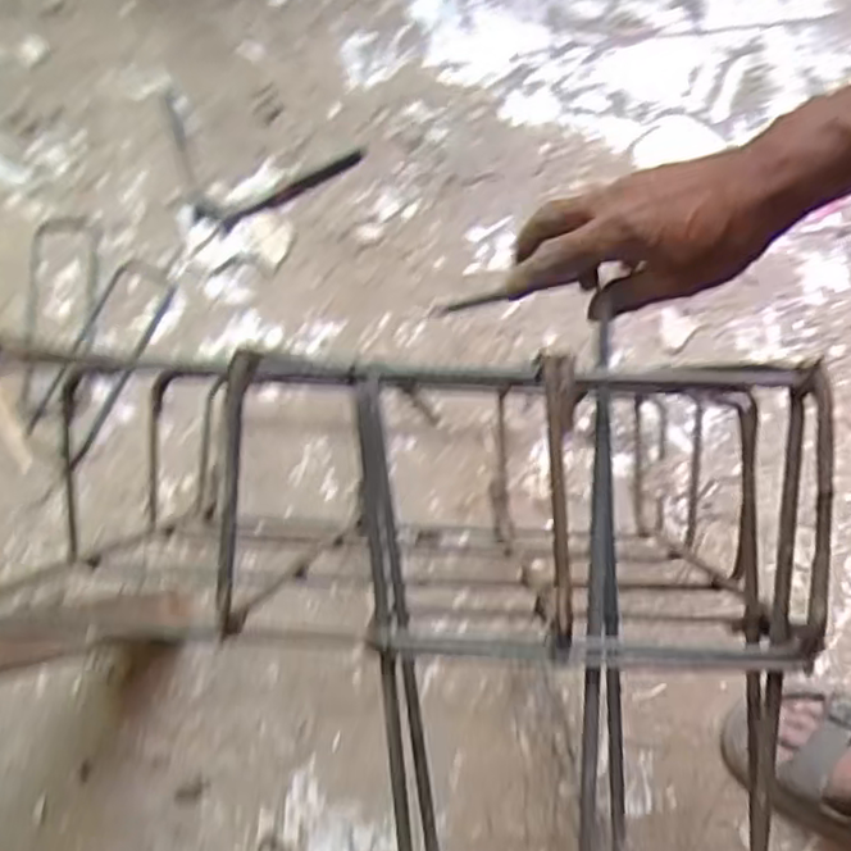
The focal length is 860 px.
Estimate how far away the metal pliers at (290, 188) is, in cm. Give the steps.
Edge pixels: (162, 94), (364, 156)
Physical span parallel to the image plane ≈ 25.4 cm
Apparent span = sqrt((364 - 162)^2 + (156 - 94)^2) = 211 px
Depth = focal length * physical span / apparent span = 860 * 25.4 / 211 = 103.5 cm
